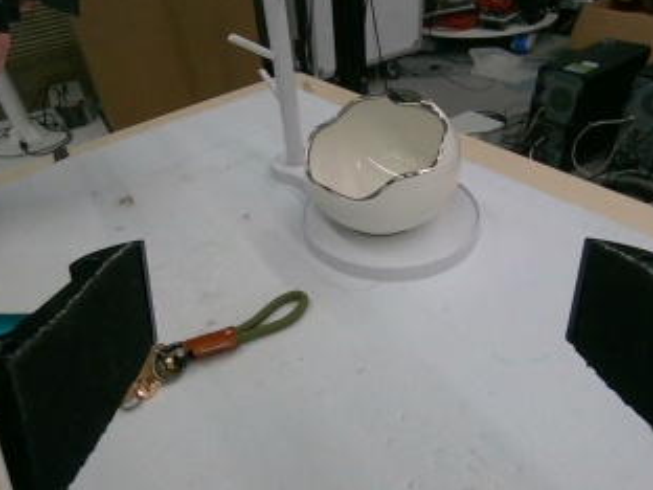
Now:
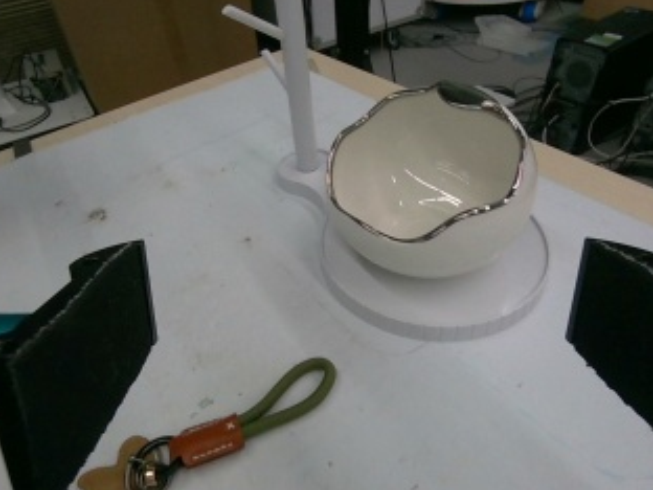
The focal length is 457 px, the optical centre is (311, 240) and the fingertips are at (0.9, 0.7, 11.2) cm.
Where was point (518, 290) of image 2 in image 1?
[451, 241]
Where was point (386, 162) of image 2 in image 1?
[353, 151]
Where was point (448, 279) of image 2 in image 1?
[399, 235]
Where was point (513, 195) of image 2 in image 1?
[437, 164]
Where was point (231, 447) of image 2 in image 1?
[228, 345]
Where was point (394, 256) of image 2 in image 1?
[354, 215]
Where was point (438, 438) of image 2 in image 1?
[381, 341]
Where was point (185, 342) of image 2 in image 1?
[195, 285]
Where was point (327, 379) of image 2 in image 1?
[301, 305]
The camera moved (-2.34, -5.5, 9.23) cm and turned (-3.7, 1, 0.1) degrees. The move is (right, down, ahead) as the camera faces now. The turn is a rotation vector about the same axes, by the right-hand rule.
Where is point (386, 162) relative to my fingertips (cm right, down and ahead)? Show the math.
Match in image 1: (353, 151)
Lens distortion: small
Without the rotation = (353, 151) rotated by (3.7, -1, -0.1) degrees = (345, 120)
Disparity in y = 120 - 162 = -42 px
Pixels from centre = 120 - 240 = -120 px
Depth = (focal length · move down - pixels from centre · move ahead) / disparity = (457 · (-5.5) - (-120) · 9.23) / (-42) = (-2513.5 - (-1107.6)) / (-42) = -1405.9 / (-42) = 33.5 cm
Right of the camera = (x - centre x) · depth / focal length = (386 - 311) · 33.5 / 457 = 5.5 cm
Down from the camera = (y - centre y) · depth / focal length = (162 - 240) · 33.5 / 457 = -5.7 cm
From the fingertips = (right, down, depth) - fingertips = (5.5, -5.7, 33.5) - (0.9, 0.7, 11.2) = (4.6, -6.4, 22.3) cm
Is that point where the fingertips would close? no
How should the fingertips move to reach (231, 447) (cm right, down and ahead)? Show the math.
Match in image 1: (228, 345)
Lens distortion: small
Without the rotation = (228, 345) rotated by (3.7, -1, -0.1) degrees = (221, 315)
Disparity in y = 315 - 447 = -132 px
Pixels from centre = 315 - 240 = 75 px
Depth = (focal length · move down - pixels from centre · move ahead) / disparity = (457 · (-5.5) - 75 · 9.23) / (-132) = (-2513.5 - 692.25) / (-132) = -3205.75 / (-132) = 24.3 cm
Right of the camera ≈ -4.3 cm
Down from the camera ≈ 11.1 cm
From the fingertips = (right, down, depth) - fingertips = (-4.3, 11.1, 24.3) - (0.9, 0.7, 11.2) = (-5.2, 10.4, 13.1) cm
Is that point where the fingertips would close? no
